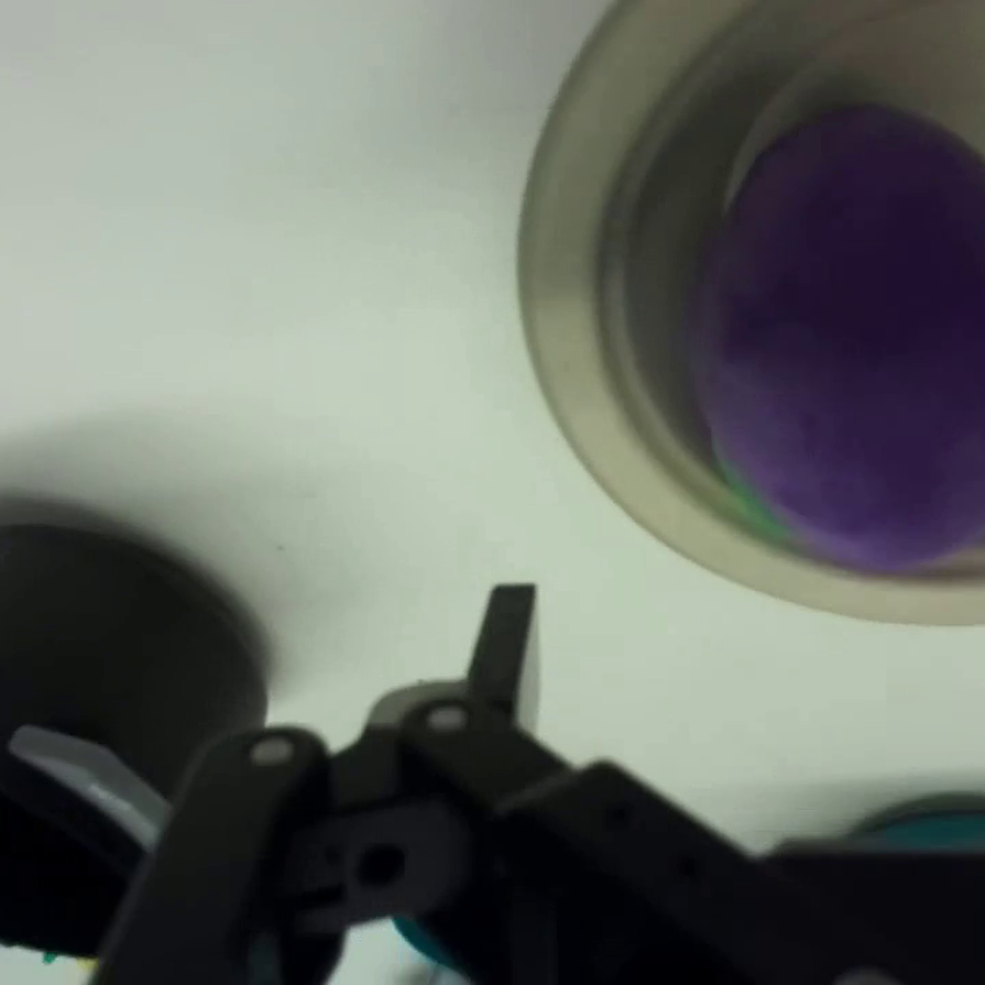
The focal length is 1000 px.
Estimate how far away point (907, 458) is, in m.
0.158
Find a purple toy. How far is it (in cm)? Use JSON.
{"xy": [878, 364], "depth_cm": 15.1}
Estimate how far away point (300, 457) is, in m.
0.269
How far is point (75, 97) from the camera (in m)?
0.209
